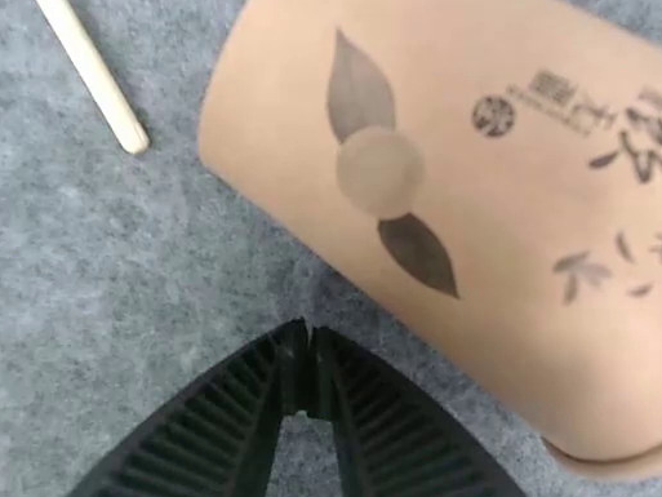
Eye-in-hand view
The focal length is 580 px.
How far off is the paper cup at (483, 220) from whoever took this picture?
Roughly 8.0 centimeters
Guess how far point (592, 313) is from the lens.
Roughly 7.8 centimeters
Point (227, 69) — depth?
Roughly 8.7 centimeters
From where this photo was taken, how far away is point (221, 304)?
Roughly 13.2 centimeters
Find the depth of point (111, 134).
Roughly 13.1 centimeters
Please tell me the depth of point (533, 1) as seen from the camera.
Roughly 8.3 centimeters
